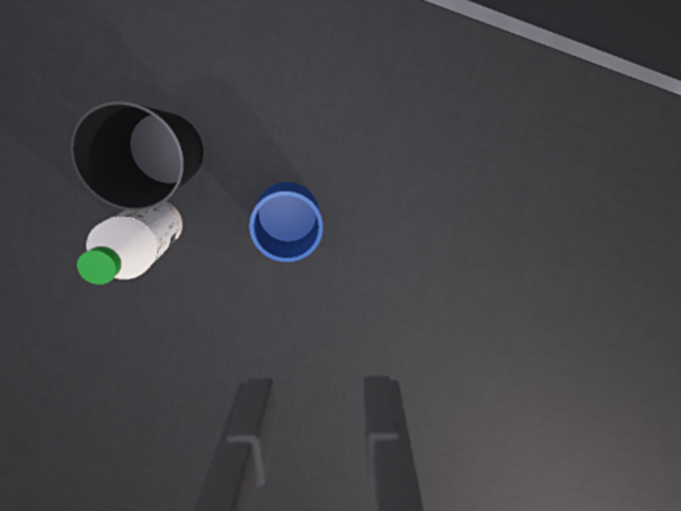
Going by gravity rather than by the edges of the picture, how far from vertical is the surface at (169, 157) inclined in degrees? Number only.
90
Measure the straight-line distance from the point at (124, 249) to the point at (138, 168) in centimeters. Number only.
13.6
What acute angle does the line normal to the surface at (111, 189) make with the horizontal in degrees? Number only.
3
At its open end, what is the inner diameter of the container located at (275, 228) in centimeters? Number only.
7.0
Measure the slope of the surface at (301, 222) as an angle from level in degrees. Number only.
0
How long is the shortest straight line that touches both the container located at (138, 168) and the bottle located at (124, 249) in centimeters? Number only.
1.4
